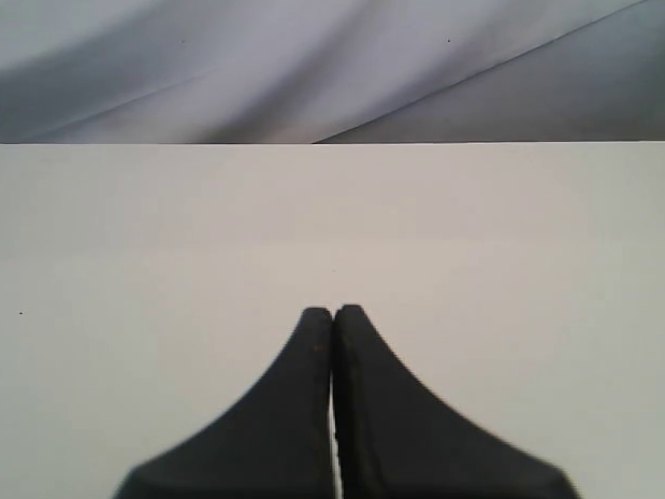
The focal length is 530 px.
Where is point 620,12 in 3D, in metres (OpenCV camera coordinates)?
(0.459, -0.378, 0.839)

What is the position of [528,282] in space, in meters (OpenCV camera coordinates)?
(0.159, 0.026, 0.435)

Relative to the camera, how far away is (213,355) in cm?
37.3

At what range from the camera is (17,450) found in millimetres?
314

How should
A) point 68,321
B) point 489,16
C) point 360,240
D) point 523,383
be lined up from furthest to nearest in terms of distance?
1. point 489,16
2. point 360,240
3. point 68,321
4. point 523,383

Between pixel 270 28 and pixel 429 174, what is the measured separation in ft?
1.34

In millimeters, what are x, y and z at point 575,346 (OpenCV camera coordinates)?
(168, 67, 374)

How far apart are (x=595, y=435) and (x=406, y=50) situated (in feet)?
2.27

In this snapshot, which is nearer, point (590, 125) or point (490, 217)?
point (490, 217)

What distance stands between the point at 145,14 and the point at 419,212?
57.7 centimetres

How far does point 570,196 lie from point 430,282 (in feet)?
0.73

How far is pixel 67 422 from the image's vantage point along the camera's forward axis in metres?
0.33

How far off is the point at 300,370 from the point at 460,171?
0.55 m

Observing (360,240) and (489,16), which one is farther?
(489,16)

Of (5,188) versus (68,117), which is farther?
(68,117)

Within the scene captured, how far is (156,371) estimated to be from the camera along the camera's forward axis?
0.36 metres

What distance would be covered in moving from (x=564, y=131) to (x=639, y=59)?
15.9 centimetres

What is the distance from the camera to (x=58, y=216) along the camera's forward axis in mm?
536

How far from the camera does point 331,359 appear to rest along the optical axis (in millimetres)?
95

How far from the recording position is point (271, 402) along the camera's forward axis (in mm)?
77

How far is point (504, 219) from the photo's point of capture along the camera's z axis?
0.52 meters

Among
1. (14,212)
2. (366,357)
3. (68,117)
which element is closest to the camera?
(366,357)

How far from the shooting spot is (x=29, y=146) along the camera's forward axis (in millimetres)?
691
